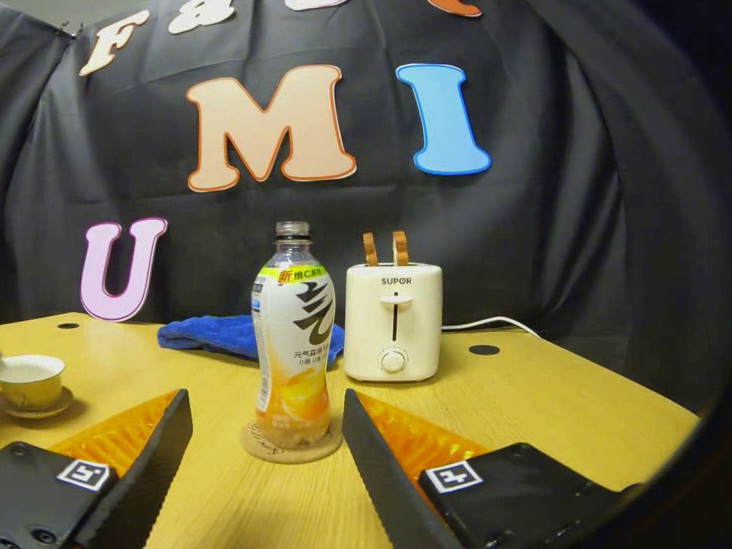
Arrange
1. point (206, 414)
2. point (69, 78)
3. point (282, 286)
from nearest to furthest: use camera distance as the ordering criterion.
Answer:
point (282, 286), point (206, 414), point (69, 78)

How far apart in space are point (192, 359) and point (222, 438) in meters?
0.264

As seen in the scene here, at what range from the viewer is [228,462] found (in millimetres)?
213

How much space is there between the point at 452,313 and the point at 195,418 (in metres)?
0.547

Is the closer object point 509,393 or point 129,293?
point 509,393

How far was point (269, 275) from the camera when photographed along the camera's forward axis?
8.71 inches

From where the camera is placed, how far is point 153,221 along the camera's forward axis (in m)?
0.655

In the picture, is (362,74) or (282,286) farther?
(362,74)

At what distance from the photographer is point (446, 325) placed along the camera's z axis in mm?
687

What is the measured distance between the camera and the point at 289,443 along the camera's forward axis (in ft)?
0.788

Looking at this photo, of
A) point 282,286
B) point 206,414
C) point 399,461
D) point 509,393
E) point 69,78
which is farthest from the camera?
point 69,78

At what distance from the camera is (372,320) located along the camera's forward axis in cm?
40.5

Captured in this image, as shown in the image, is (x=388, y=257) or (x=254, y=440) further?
(x=388, y=257)

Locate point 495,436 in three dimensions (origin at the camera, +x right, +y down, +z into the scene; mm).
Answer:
(143, 180, 268)

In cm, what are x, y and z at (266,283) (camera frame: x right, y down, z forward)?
(-7.0, 0.8, 21.9)

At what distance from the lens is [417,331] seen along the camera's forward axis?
0.402m

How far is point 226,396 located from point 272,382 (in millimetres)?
168

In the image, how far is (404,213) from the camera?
2.147 ft

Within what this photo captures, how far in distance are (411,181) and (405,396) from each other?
47.0cm

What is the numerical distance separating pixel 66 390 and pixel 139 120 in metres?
0.842

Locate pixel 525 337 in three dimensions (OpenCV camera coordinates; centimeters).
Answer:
(34.6, 14.9, 61.2)

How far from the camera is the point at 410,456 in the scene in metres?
0.096

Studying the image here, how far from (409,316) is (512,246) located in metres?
0.376
